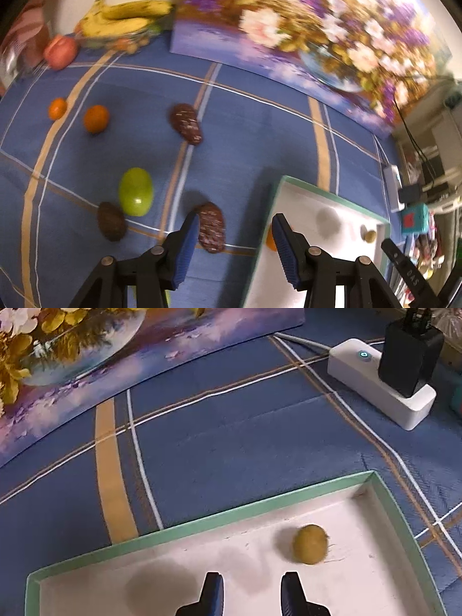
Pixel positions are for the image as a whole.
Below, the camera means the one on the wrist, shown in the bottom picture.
Question: Give me the depth of the small yellow-brown fruit at (311, 544). Answer in metres. No need to be exact. Number only.
Answer: 0.19

Question: Tell me if the small yellow-brown fruit at (311, 544) is wider than 0.054 metres. (yes/no)
Answer: No.

